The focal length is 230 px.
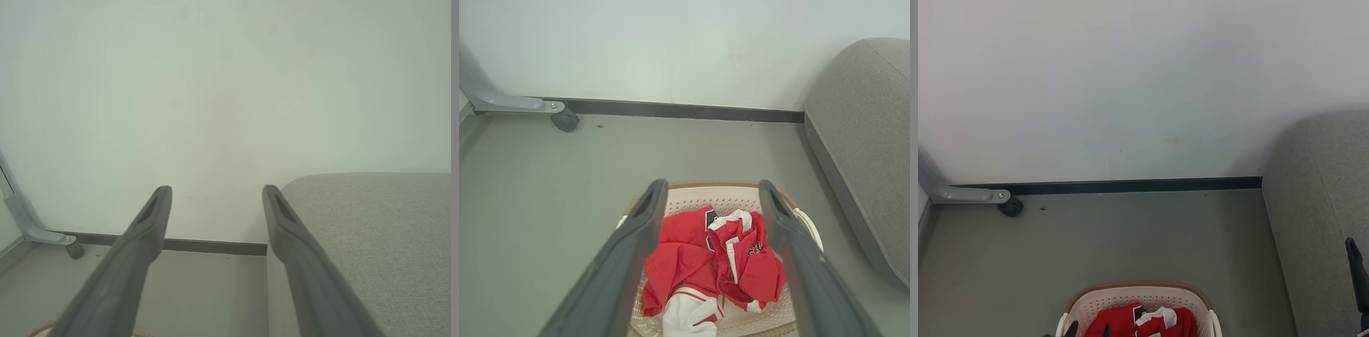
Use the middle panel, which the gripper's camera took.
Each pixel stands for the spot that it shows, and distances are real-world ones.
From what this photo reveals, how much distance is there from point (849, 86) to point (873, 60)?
0.216ft

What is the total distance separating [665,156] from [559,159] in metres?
0.265

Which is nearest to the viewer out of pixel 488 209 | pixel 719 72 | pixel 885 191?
pixel 885 191

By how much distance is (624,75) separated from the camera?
0.635 metres

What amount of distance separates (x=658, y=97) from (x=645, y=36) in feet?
0.561

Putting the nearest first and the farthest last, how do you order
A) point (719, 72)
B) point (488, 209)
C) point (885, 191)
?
point (885, 191)
point (488, 209)
point (719, 72)

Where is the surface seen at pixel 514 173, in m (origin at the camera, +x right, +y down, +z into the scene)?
(-0.397, 0.014, 0.576)

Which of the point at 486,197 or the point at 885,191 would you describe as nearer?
the point at 885,191

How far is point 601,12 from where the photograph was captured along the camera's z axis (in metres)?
0.520

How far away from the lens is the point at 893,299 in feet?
1.400

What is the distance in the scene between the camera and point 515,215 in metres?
0.512

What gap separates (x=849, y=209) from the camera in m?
0.481

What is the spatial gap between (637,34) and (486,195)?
0.495 m

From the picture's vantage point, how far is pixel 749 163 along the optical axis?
64.8cm

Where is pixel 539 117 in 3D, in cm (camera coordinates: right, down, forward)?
(-40.7, -14.5, 69.5)

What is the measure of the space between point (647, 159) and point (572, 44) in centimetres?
31.9

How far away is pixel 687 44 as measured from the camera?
1.882 feet

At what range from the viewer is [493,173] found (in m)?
0.572

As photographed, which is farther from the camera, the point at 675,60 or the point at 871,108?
the point at 675,60

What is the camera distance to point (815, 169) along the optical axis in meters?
0.649

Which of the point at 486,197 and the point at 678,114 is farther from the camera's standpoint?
the point at 678,114

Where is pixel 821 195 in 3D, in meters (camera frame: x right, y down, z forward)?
(0.382, 0.075, 0.595)

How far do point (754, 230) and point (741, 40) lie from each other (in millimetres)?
461
